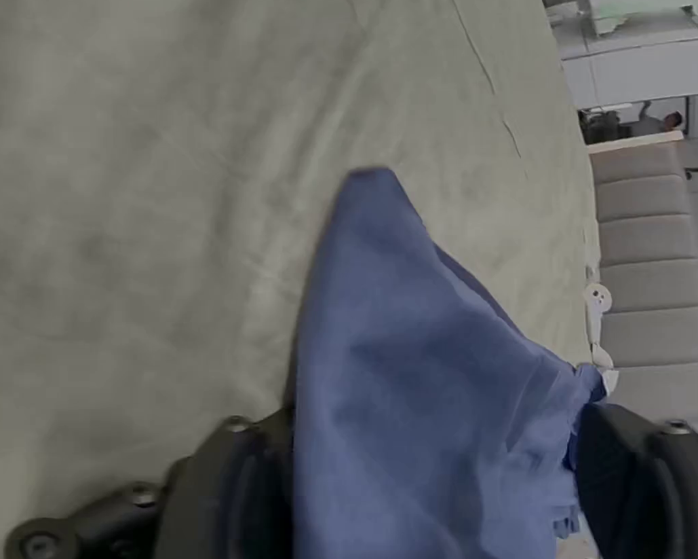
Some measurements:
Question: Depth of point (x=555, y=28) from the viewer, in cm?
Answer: roughly 309.4 cm

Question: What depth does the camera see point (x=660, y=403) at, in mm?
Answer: roughly 736 mm

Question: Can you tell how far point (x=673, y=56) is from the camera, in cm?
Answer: roughly 202.8 cm

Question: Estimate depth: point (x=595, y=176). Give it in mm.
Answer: roughly 1082 mm

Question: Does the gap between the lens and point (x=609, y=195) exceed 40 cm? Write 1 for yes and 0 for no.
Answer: 1

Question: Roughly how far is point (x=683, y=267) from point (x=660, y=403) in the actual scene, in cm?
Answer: roughly 40.8 cm

